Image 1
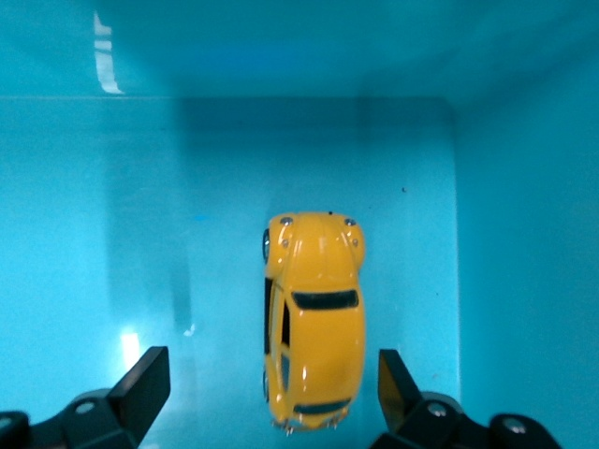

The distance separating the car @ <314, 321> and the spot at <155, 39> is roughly 14.0cm.
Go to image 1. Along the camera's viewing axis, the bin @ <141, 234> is 19.7cm out.
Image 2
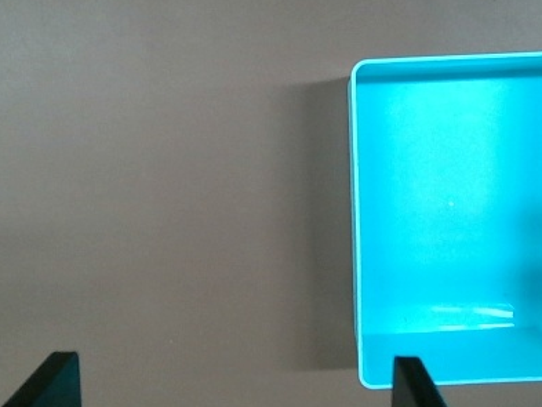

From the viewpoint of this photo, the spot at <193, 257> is 61.7cm away.
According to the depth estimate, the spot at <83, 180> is 60.1cm from the camera.
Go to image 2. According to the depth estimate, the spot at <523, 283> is 61.4cm from the camera.
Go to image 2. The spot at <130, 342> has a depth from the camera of 63.9cm.
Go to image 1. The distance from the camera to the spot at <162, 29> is 14.4cm.
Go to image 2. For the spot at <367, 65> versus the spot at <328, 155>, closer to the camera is the spot at <367, 65>.
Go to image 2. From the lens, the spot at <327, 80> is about 57.5cm away.
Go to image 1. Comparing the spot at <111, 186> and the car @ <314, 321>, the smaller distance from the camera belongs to the car @ <314, 321>.
